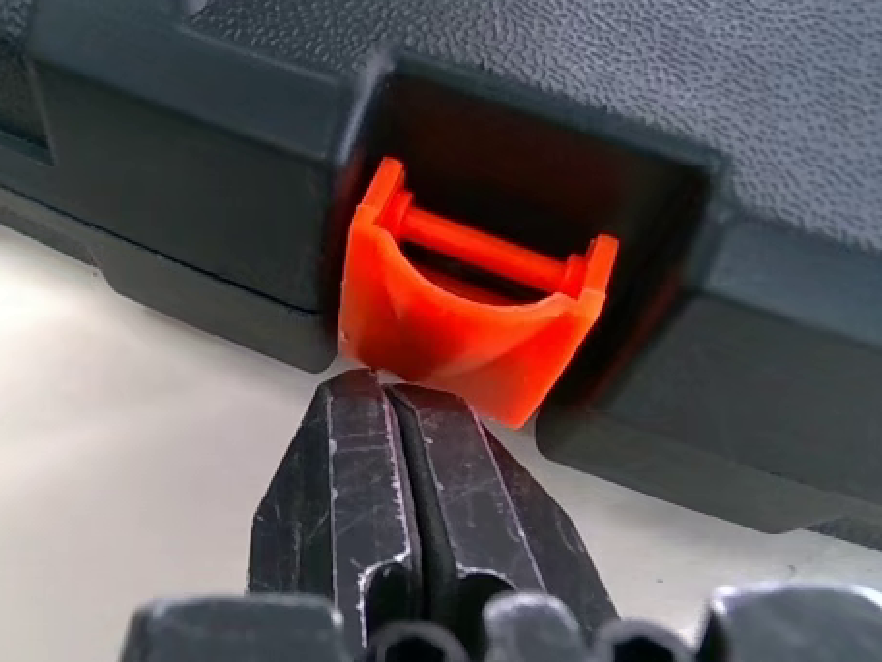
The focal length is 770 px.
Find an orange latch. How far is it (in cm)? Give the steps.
Pixel: (480, 300)
Edges: (345, 253), (585, 340)
Size in the image = √((585 - 345)² + (340 - 253)²) = 255 px
Actual size ≈ 2.5 cm
Depth = focal length · actual size / size in the image = 770 · 2.5 / 255 = 7.5 cm
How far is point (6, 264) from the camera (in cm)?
13.1
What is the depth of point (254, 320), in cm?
10.7
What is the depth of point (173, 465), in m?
0.115
